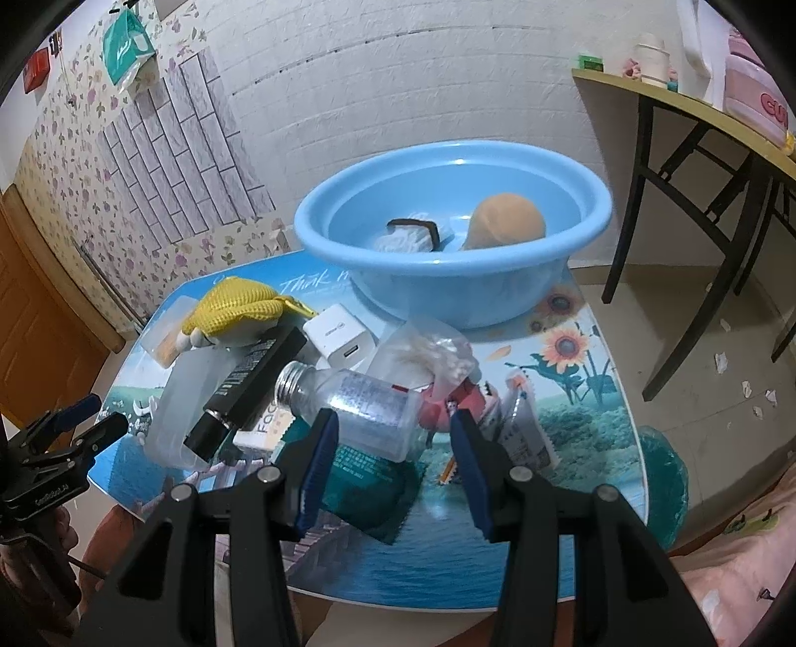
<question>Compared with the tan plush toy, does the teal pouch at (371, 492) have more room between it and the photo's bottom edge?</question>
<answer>no</answer>
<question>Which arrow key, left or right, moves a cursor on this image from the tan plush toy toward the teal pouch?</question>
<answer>left</answer>
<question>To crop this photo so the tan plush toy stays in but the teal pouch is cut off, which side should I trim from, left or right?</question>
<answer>left</answer>
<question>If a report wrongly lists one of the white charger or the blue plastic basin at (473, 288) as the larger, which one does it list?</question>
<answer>the white charger</answer>
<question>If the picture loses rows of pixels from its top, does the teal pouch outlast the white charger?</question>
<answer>yes</answer>
